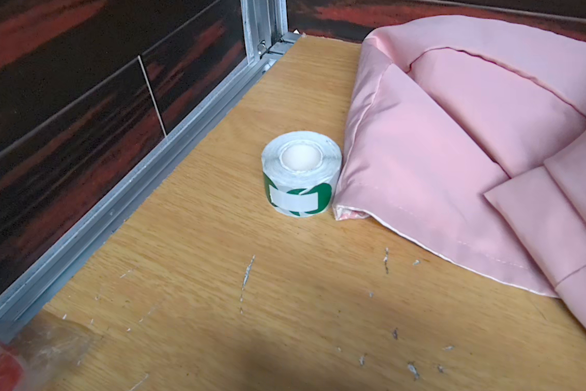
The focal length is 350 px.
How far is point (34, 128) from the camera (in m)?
0.246
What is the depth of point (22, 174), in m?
0.247
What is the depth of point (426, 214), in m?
0.215
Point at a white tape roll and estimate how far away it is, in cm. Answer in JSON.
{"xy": [301, 156], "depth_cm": 23.6}
